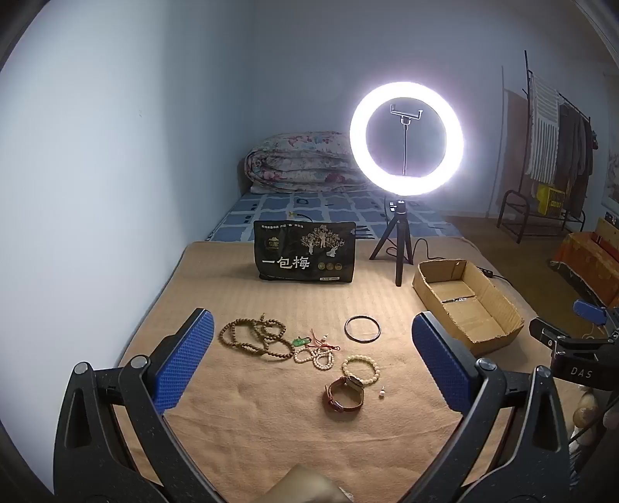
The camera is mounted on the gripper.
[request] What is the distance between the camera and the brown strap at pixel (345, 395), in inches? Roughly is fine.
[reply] 12 inches
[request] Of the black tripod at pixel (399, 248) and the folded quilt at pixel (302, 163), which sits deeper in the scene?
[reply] the folded quilt
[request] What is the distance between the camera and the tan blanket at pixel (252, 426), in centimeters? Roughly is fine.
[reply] 26 centimeters
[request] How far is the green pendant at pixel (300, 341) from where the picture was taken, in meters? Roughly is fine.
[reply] 0.41 meters
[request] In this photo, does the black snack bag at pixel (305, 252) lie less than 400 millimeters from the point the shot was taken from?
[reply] no
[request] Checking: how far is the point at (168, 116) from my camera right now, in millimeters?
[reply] 505 millimeters
